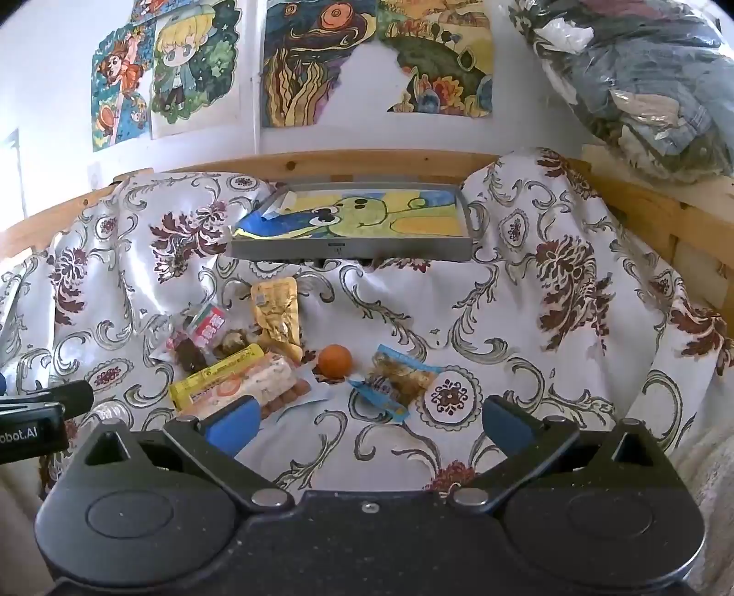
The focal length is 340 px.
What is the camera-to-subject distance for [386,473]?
0.772ft

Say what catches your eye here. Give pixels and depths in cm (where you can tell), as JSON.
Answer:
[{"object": "wooden rail", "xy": [349, 160], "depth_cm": 65.1}, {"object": "orange ball", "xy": [335, 360], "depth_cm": 34.2}, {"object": "yellow bar packet", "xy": [216, 374]}, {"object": "grey tray", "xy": [353, 249], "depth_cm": 45.0}, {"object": "red-and-white sachet", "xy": [209, 327], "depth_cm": 37.1}, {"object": "gold pouch", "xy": [276, 311], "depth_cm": 38.7}]

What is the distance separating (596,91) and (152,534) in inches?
25.48

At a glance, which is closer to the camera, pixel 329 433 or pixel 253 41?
pixel 329 433

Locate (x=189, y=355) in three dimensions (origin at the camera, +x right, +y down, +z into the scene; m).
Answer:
(-0.198, 0.043, 0.337)

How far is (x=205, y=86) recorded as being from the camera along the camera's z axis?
1.994ft

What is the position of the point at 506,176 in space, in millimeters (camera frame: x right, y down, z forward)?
(235, -242, 529)

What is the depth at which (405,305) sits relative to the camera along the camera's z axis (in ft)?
1.323

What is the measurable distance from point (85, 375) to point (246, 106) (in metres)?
0.651

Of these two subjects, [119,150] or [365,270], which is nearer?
[365,270]

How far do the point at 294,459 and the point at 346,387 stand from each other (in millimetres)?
99

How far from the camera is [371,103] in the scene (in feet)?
2.124

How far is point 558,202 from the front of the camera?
41.8cm

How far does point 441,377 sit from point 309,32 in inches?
29.69

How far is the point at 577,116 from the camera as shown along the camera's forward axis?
48.8 centimetres

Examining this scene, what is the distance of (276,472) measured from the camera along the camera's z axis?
24.4cm

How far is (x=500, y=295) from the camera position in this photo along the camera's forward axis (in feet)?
1.326

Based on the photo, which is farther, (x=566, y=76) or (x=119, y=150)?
(x=119, y=150)
